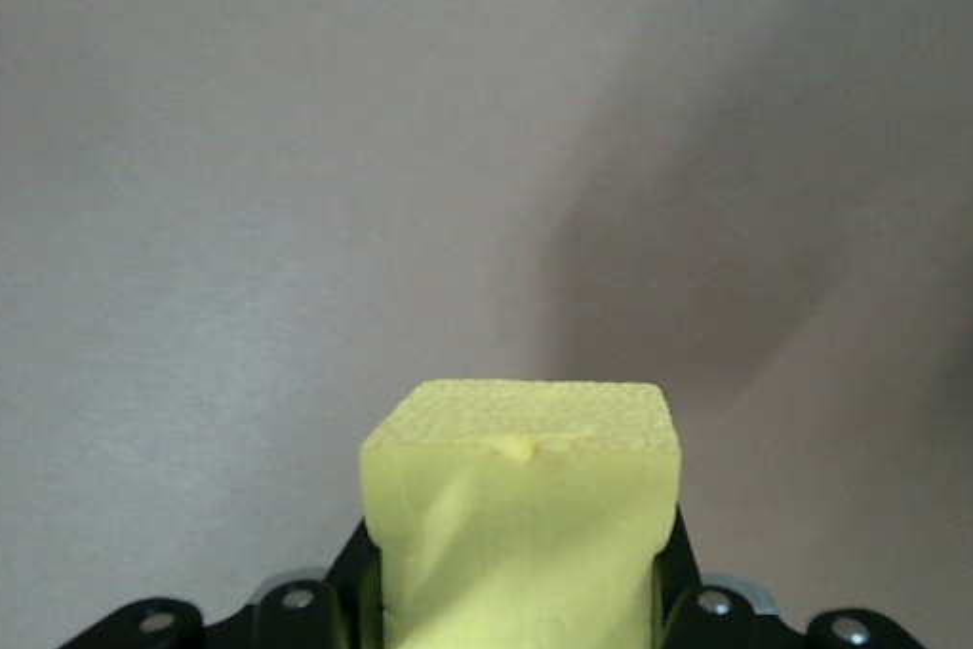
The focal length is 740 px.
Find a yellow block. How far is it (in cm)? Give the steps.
Location: (520, 499)
Edges: (382, 554), (653, 556)
Size in the image = sqrt((653 - 382)**2 + (556 - 554)**2) = 271 px
Physical size ~ 5.0 cm
Depth = focal length * physical size / size in the image = 740 * 5.0 / 271 = 13.7 cm
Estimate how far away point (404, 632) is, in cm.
13.7
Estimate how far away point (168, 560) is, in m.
0.262
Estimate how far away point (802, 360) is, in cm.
25.8
